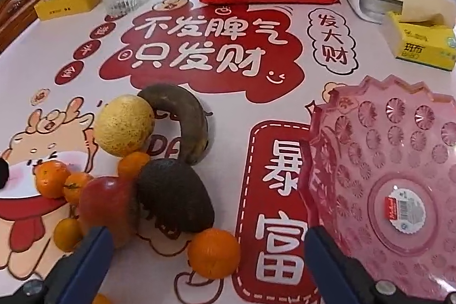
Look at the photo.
**Question:** Suppose the image were accidentally flipped horizontally. Would the blackened overripe banana then show up to the right or left of the red-and-yellow apple?
**Answer:** Left.

**Question:** In a mirror-image copy of the picture, is the red-and-yellow apple farther right than the lone mandarin near <213, 253>?
**Answer:** Yes.

**Question:** Were the wrist camera rolled upside down about its lens axis, would the pale yellow netted melon-like fruit near <124, 125> show up to the right or left of the lone mandarin near <213, 253>?
**Answer:** Right.

**Question:** If both were the same real size, which would look bigger in the photo: the lone mandarin near <213, 253> or the blackened overripe banana?
**Answer:** The lone mandarin.

